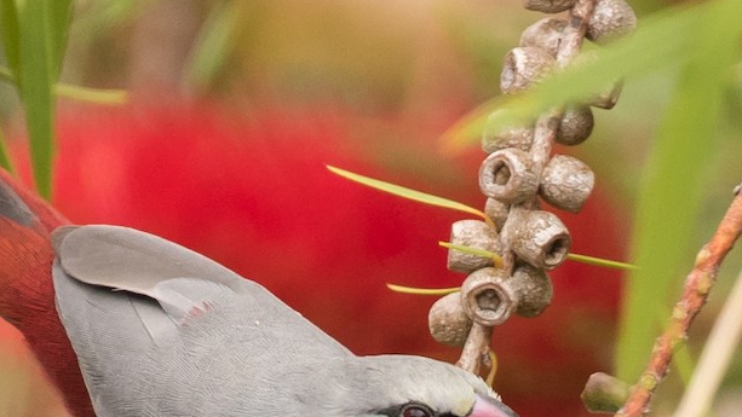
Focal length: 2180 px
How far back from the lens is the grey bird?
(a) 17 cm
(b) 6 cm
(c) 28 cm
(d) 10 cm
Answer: c
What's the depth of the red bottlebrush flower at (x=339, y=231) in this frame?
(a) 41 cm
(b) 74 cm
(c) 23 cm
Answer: a
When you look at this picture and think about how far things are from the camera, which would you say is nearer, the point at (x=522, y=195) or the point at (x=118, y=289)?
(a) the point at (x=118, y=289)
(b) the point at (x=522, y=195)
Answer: b
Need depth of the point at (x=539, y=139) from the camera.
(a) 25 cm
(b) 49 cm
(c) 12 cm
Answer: a
